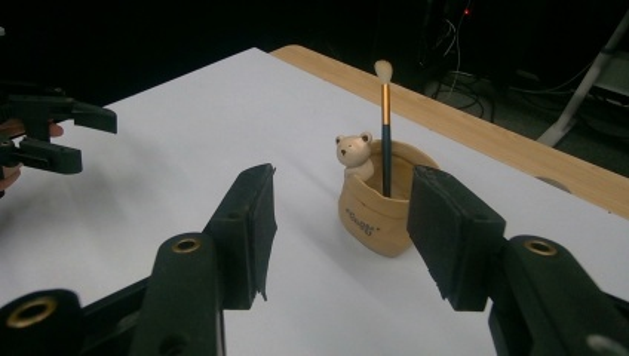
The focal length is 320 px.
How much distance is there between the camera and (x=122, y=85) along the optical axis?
75.7 centimetres

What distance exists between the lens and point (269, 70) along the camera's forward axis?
57.2 cm

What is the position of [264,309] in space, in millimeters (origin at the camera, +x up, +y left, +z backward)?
(-109, 41, -266)

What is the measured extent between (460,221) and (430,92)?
1879 millimetres

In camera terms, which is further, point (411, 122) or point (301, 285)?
point (411, 122)

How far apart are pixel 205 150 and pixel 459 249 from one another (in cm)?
39.1

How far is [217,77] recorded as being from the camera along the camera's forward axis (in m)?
0.559

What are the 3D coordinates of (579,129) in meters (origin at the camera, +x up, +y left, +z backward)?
(0.226, -1.246, -1.503)

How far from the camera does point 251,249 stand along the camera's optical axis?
0.076m

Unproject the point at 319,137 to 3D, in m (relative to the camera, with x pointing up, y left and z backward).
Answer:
(0.054, -0.008, -0.427)

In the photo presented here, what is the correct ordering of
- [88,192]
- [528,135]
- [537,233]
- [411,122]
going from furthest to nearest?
1. [528,135]
2. [411,122]
3. [88,192]
4. [537,233]

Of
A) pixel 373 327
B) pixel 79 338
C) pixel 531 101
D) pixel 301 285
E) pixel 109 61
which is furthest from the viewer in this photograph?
pixel 531 101

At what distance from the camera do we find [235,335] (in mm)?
252

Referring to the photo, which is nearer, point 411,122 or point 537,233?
point 537,233

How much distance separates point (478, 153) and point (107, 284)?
1.368 ft

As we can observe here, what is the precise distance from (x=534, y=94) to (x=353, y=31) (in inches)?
41.08

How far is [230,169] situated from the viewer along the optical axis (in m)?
0.391

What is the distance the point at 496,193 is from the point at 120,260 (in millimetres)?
385

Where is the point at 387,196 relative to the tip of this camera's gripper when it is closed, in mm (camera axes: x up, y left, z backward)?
(-10, -57, -176)

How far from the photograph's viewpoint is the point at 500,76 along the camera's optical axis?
5.261 feet

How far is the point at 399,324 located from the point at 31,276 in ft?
1.089

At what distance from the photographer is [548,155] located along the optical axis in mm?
412

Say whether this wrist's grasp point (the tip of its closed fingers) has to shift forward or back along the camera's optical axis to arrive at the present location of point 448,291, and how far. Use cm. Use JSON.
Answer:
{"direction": "back", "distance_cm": 3.3}

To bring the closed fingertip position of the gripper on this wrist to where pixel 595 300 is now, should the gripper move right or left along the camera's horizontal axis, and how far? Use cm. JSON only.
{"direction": "right", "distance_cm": 3.8}

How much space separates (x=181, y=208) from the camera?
350 millimetres

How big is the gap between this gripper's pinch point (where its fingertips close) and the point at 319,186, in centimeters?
25.1

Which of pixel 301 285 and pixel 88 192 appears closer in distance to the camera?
pixel 301 285
